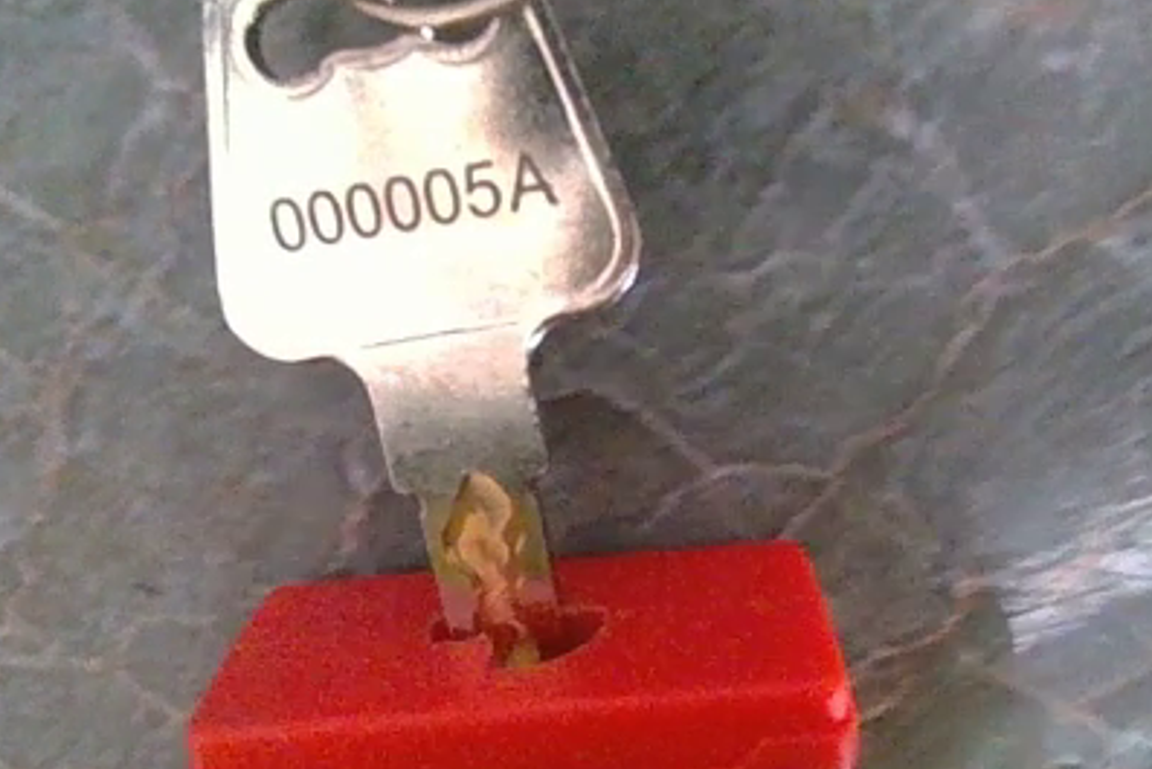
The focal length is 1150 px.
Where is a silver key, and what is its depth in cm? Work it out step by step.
Pixel: (425, 204)
Edges: (244, 339), (618, 180)
Span in pixels = √((618 - 244)² + (339 - 180)²) = 406 px
Actual span ≈ 2.4 cm
Distance = focal length · actual span / span in pixels = 1150 · 2.4 / 406 = 6.8 cm
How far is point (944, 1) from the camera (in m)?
0.067
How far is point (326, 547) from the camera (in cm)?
8.3
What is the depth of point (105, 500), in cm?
8.2
